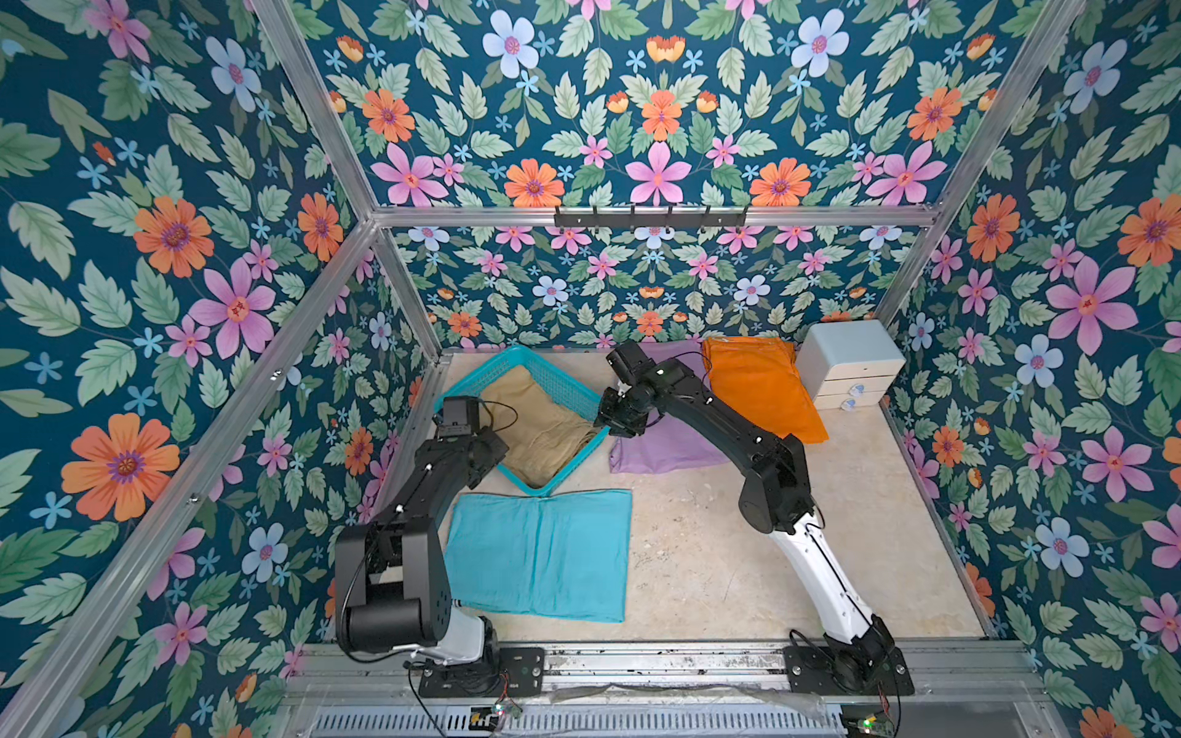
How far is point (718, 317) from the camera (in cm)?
118.7
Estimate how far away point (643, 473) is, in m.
0.985
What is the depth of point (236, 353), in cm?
65.8
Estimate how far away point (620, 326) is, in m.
1.212
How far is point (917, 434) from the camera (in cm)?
105.7
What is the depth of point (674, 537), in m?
0.905
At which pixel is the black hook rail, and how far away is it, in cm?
(632, 220), 94.0 cm
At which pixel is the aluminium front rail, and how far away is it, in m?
(351, 689), 0.739 m
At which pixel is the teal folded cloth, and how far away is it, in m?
(565, 555), 0.862 m
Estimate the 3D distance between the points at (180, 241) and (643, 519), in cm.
83.7
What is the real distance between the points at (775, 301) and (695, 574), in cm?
69.8
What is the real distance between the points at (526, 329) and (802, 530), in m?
0.854
